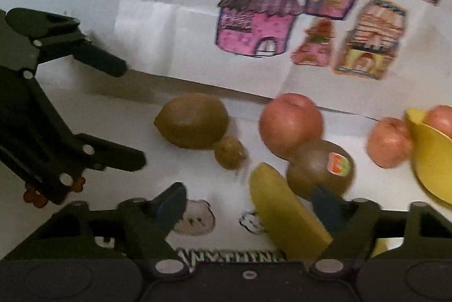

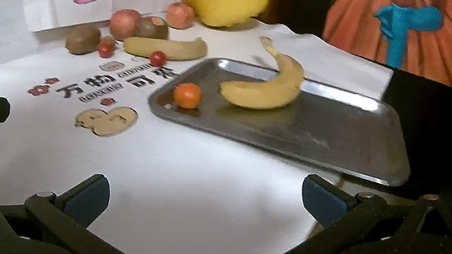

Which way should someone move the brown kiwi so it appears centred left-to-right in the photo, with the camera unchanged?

Right.

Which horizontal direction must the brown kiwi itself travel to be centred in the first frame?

Left.

